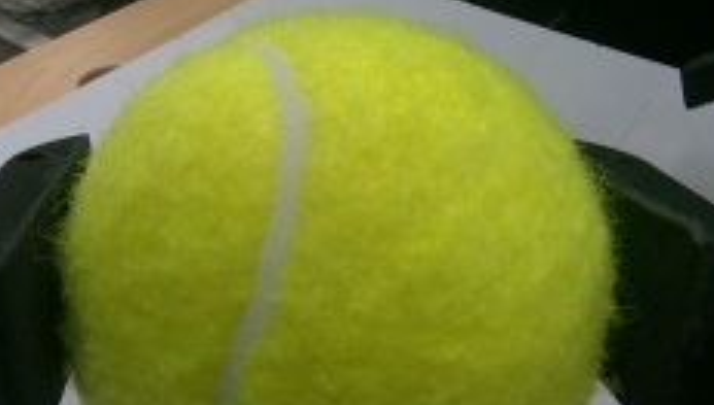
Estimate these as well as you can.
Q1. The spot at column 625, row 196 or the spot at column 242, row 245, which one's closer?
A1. spot at column 242, row 245

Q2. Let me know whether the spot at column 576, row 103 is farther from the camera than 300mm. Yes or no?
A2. yes

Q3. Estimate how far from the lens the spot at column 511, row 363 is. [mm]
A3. 72

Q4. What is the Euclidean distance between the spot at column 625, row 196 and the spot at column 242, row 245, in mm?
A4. 55

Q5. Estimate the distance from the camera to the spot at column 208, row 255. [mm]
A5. 69

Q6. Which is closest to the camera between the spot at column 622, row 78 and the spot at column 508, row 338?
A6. spot at column 508, row 338

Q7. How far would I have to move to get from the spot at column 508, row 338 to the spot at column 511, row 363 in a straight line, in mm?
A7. 3

